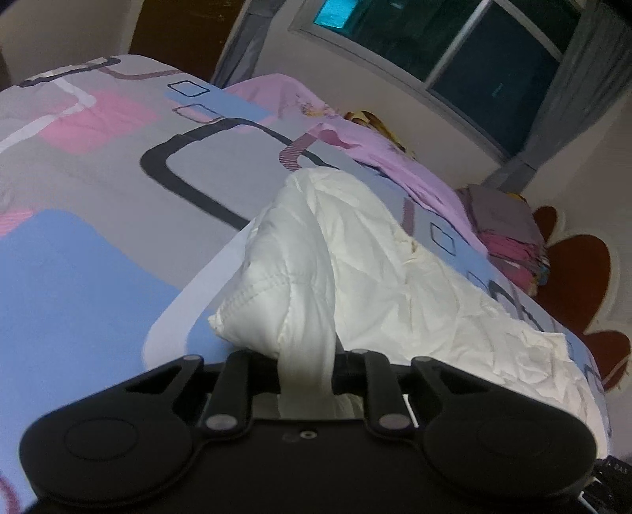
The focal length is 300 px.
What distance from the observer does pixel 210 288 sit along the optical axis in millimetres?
240

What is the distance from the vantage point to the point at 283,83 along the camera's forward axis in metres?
0.94

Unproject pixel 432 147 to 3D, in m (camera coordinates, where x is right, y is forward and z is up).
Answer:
(0.778, 1.649, 0.769)

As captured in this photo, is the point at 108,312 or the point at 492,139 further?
the point at 492,139

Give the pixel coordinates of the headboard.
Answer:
[573, 269]

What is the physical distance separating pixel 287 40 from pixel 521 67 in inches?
59.21

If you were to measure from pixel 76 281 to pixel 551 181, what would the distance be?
2375mm

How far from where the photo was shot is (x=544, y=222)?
4.900 ft

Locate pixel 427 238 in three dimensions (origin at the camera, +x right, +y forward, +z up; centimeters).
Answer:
(20.8, 49.6, 5.4)

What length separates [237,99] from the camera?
1.672ft

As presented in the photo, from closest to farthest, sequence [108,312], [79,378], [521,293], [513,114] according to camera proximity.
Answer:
[79,378] → [108,312] → [521,293] → [513,114]

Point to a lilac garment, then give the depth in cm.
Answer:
[356,142], 67.2 cm

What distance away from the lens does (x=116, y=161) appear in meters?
0.27

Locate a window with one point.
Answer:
(454, 51)

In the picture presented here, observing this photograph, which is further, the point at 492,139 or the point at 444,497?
the point at 492,139

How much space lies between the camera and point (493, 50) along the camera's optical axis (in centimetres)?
116.5

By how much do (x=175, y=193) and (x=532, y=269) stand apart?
5.276ft

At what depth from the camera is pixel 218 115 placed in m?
0.43

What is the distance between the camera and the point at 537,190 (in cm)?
156.2

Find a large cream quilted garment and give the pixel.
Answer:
(356, 269)
